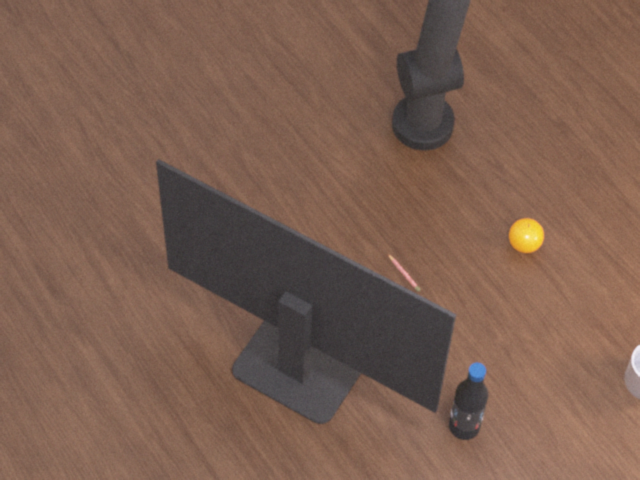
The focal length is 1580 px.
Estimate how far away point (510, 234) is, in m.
3.182
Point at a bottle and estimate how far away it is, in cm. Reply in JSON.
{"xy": [469, 404], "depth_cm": 286.5}
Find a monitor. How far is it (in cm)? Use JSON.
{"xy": [306, 302], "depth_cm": 281.5}
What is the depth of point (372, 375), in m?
2.901
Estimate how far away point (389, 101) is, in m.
3.400
